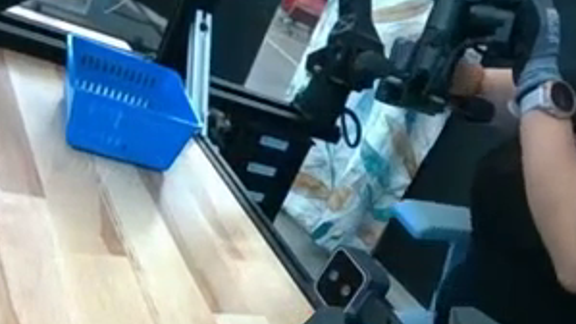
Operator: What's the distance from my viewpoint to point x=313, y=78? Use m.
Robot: Around 0.924m.
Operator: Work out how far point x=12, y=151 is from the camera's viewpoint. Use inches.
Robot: Looks like 20.1in.
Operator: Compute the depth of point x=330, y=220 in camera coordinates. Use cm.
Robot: 243.5cm or so.
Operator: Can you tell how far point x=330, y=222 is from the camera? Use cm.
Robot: It's roughly 243.7cm from the lens.
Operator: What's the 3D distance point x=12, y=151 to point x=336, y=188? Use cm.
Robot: roughly 196.8cm
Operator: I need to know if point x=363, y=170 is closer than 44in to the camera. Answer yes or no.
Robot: No
